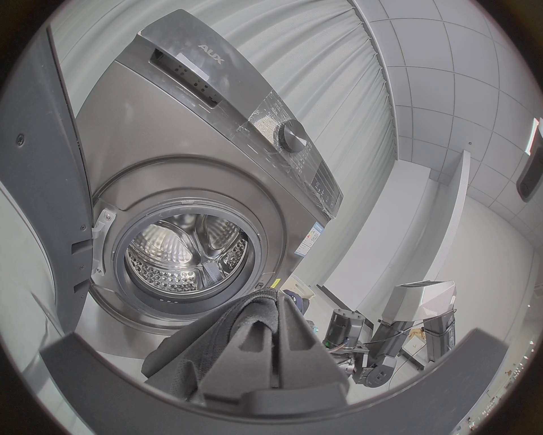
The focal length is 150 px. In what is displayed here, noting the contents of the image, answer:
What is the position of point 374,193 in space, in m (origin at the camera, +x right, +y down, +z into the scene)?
(1.704, -0.397, 2.110)

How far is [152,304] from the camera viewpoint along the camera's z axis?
0.841ft

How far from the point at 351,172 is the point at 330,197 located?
135.1 cm

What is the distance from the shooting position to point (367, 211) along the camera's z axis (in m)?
2.250

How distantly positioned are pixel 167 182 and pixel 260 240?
219mm

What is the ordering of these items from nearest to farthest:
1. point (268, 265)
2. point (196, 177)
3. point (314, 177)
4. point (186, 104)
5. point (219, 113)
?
point (186, 104), point (219, 113), point (196, 177), point (314, 177), point (268, 265)

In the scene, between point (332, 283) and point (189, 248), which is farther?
point (332, 283)

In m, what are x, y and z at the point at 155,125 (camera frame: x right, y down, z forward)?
(-0.152, -0.121, 0.140)

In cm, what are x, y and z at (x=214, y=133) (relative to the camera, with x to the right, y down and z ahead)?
(-8.3, -12.2, 18.6)

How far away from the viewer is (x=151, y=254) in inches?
17.35

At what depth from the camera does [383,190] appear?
90.36 inches

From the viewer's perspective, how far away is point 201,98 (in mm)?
154

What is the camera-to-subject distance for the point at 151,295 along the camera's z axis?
278 mm

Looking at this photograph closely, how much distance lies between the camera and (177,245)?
1.679 ft

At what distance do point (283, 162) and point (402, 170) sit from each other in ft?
10.513

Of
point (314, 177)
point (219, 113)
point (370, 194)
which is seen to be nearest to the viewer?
point (219, 113)

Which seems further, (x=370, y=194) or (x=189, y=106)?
(x=370, y=194)

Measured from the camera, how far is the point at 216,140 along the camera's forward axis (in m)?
0.192

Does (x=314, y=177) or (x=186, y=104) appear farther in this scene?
(x=314, y=177)

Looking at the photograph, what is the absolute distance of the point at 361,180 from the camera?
1677mm

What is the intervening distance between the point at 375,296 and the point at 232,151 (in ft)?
9.342

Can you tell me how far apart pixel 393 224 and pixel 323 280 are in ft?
5.175

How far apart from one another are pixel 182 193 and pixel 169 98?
0.459ft
